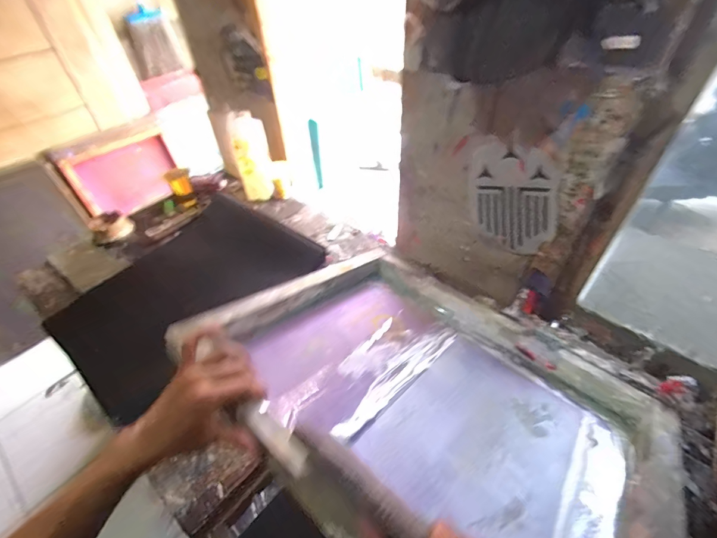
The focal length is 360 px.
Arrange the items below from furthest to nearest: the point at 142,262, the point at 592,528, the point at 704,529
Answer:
the point at 142,262, the point at 704,529, the point at 592,528

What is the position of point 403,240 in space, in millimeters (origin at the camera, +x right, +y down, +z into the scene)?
(117, -75, 933)

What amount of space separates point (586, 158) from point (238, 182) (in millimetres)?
891

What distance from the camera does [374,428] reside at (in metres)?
0.438

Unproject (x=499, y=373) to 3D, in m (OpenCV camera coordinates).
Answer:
(0.222, 0.164, 0.564)

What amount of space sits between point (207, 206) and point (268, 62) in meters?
0.407

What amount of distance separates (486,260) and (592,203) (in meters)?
0.238

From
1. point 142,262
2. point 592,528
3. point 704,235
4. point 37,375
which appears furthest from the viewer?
point 704,235

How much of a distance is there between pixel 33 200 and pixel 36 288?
0.600 m

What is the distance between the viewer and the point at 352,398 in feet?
1.539

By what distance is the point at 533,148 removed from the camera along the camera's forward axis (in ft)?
1.960

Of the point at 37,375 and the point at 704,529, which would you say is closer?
the point at 704,529

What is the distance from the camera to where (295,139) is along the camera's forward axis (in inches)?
40.38

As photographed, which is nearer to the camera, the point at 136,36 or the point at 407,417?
the point at 407,417

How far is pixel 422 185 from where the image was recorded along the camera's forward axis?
812mm

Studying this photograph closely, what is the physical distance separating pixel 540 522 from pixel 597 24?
23.05 inches

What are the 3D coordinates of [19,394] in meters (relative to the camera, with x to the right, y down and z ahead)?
(-1.265, 0.470, 1.339)

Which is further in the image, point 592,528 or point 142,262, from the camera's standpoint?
point 142,262

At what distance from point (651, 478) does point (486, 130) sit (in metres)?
0.548

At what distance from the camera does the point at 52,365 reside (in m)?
1.414

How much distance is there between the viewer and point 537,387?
0.552 m

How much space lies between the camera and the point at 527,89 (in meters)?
0.544

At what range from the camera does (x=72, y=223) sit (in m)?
1.309
